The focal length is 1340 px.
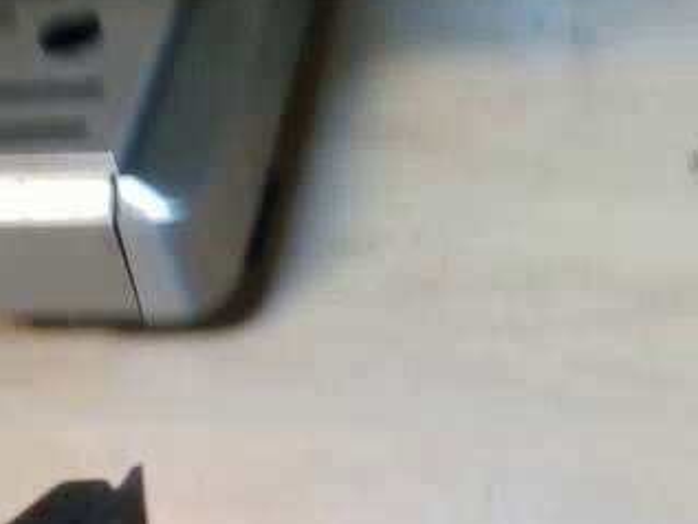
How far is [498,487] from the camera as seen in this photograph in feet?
1.142

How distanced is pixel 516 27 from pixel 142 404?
7.00 inches

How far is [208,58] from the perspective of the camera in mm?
400

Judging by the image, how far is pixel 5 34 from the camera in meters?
0.419

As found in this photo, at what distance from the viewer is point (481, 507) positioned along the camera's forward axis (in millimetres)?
346

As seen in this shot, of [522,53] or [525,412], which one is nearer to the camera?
[525,412]

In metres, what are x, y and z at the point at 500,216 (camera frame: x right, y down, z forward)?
(0.046, -0.014, 0.405)

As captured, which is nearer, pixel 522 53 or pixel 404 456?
pixel 404 456

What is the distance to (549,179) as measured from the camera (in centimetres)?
41.0

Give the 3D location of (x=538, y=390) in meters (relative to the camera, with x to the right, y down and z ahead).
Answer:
(0.051, 0.035, 0.364)

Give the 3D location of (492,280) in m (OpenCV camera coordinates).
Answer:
(0.042, 0.006, 0.390)

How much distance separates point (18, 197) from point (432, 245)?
117 mm

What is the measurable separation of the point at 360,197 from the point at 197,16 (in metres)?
0.073

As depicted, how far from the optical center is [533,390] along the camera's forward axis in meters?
0.364

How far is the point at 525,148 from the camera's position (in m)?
0.420

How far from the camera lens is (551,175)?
1.348 feet

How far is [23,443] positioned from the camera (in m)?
0.392

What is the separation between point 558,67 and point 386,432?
0.145 metres

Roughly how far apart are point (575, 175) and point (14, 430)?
17.9cm

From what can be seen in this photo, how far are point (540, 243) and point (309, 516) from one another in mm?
106
